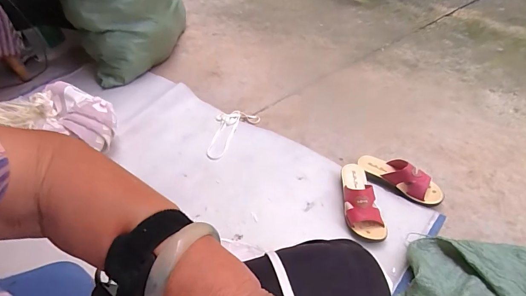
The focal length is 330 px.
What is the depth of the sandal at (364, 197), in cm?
84.8
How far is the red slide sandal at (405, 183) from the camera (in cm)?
89.6
